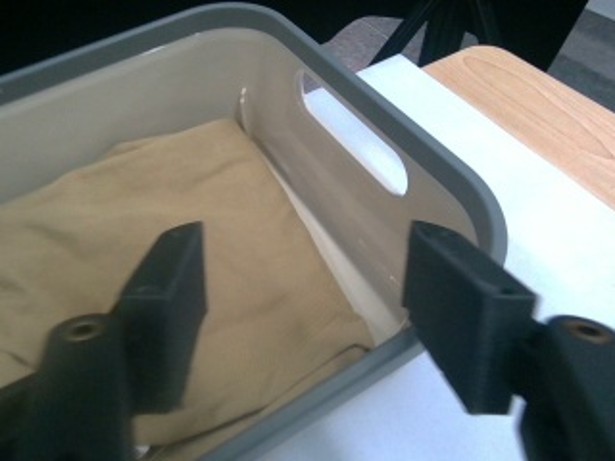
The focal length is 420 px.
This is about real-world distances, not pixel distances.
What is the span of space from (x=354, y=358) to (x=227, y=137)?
0.453 feet

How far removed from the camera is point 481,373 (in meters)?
0.080

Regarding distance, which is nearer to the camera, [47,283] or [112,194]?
[47,283]

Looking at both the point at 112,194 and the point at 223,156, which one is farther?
the point at 223,156

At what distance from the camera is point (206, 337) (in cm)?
17.7

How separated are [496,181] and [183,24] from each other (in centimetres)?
19.4

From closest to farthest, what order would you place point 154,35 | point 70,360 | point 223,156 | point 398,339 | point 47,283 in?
point 70,360 < point 398,339 < point 47,283 < point 154,35 < point 223,156

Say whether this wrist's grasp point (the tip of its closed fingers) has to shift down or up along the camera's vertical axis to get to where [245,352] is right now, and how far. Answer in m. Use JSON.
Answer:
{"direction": "down", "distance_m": 0.043}

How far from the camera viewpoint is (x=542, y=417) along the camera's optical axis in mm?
70

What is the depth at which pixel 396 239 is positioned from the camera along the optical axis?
19.0 centimetres

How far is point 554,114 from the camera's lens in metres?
0.320

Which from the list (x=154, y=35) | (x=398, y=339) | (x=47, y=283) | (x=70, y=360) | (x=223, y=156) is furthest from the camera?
(x=223, y=156)

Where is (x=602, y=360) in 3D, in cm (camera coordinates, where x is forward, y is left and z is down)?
(6.6, -4.4, 1.9)

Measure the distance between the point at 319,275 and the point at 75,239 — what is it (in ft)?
0.381

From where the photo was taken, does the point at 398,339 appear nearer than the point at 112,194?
Yes

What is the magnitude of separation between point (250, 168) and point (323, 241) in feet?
0.185

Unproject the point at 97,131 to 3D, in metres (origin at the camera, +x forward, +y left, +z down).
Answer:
(0.212, 0.112, -0.053)

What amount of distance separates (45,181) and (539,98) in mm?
344

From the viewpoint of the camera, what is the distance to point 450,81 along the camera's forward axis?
343 millimetres

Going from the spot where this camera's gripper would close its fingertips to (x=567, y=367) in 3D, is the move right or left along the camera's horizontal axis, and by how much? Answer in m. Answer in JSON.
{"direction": "right", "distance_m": 0.040}

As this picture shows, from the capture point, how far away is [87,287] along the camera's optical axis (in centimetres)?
17.6

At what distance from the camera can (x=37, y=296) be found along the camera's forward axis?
0.163 metres

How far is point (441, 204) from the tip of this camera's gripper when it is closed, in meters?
0.067

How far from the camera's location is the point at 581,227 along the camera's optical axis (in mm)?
235

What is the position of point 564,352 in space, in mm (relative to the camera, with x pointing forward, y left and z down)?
(67, -39, 19)

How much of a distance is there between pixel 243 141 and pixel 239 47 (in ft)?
0.164

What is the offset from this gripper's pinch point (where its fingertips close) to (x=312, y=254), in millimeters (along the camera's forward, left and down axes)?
(93, -4, 3)
